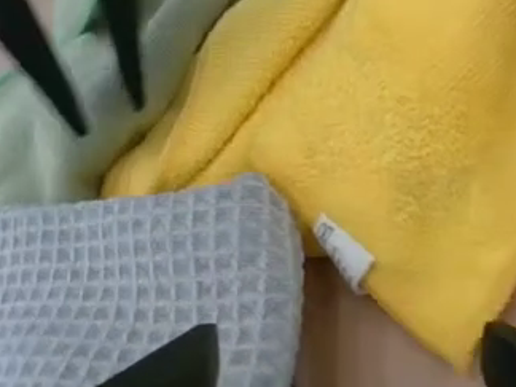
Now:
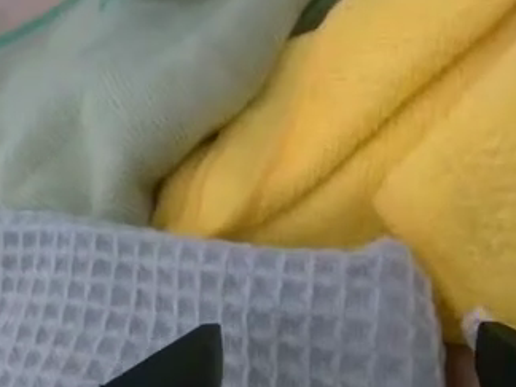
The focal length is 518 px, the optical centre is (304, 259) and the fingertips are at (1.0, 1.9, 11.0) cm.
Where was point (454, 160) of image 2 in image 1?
[295, 110]
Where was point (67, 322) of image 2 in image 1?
[25, 282]
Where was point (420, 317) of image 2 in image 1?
[275, 224]
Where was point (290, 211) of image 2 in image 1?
[196, 177]
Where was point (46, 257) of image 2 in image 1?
[7, 238]
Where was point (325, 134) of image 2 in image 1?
[217, 115]
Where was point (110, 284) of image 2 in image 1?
[55, 247]
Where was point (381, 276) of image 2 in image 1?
[240, 196]
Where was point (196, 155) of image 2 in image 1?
[129, 153]
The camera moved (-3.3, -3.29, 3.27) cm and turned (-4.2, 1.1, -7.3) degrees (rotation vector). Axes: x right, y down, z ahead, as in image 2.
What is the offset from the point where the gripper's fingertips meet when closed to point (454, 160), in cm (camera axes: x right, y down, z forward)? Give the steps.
In image 1: (295, 110)
Lens distortion: small
Without the rotation = (295, 110) rotated by (4.2, -1.1, 7.3) degrees = (307, 67)
Disparity in x = 307 − 454 = -147 px
Pixels from centre = 307 − 304 = 3 px
Depth = (focal length × move right − pixels from centre × move ahead) ÷ disparity = (518 × (-3.3) − 3 × 3.27) ÷ (-147) = (-1709.4 − 9.81) ÷ (-147) = -1719.21 ÷ (-147) = 11.7 cm
Right of the camera = (x − centre x) × depth ÷ focal length = (454 − 304) × 11.7 ÷ 518 = 3.4 cm
Down from the camera = (y − centre y) × depth ÷ focal length = (160 − 259) × 11.7 ÷ 518 = -2.2 cm
Offset = (right, down, depth) − fingertips = (3.4, -2.2, 11.7) − (1.0, 1.9, 11.0) = (2.4, -4.1, 0.7) cm
Between the fingers? no
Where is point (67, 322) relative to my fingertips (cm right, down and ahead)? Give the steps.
In image 1: (25, 282)
Lens distortion: small
Without the rotation = (25, 282) rotated by (4.2, -1.1, 7.3) degrees = (13, 207)
Disparity in y = 207 − 322 = -115 px
Pixels from centre = 207 − 259 = -52 px
Depth = (focal length × move down − pixels from centre × move ahead) ÷ disparity = (518 × (-3.29) − (-52) × 3.27) ÷ (-115) = (-1704.22 − (-170.04)) ÷ (-115) = -1534.18 ÷ (-115) = 13.3 cm
Right of the camera = (x − centre x) × depth ÷ focal length = (67 − 304) × 13.3 ÷ 518 = -6.1 cm
Down from the camera = (y − centre y) × depth ÷ focal length = (322 − 259) × 13.3 ÷ 518 = 1.6 cm
Offset = (right, down, depth) − fingertips = (-6.1, 1.6, 13.3) − (1.0, 1.9, 11.0) = (-7.1, -0.3, 2.3) cm
Between the fingers? no
